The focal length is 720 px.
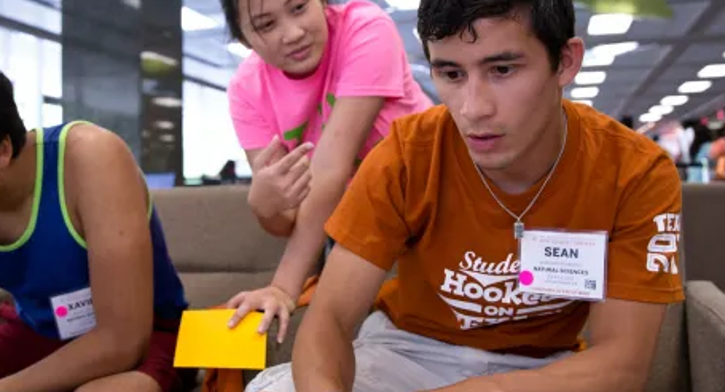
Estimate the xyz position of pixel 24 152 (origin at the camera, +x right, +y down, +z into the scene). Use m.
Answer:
(-0.62, -0.08, 1.27)

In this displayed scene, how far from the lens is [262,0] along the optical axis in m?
1.47

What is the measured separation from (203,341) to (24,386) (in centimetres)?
30

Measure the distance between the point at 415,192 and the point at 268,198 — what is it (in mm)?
281

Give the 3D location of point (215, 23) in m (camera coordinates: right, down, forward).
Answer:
(-1.90, -2.25, 9.16)

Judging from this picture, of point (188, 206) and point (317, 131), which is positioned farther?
point (188, 206)

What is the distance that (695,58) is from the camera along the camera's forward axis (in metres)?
12.3

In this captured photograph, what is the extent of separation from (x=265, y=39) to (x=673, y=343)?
3.58 ft

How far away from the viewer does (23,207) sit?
1.27 m

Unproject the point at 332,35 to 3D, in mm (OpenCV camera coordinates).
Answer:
(-69, -361, 1610)

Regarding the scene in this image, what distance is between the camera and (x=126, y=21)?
513 cm

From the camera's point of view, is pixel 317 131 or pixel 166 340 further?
pixel 317 131

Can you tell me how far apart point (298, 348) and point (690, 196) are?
225 cm

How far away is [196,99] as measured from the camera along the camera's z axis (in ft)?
42.0

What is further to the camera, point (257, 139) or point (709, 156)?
point (709, 156)

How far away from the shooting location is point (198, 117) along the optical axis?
1299 cm

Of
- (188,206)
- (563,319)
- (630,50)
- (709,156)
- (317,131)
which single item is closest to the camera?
(563,319)

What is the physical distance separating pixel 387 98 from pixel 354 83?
10 cm

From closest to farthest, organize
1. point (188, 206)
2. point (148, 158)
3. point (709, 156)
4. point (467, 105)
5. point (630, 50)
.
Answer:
point (467, 105), point (188, 206), point (148, 158), point (709, 156), point (630, 50)

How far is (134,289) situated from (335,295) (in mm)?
362

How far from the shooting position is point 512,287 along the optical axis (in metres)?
1.12

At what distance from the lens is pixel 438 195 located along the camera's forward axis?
1144mm

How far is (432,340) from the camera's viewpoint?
4.01 feet
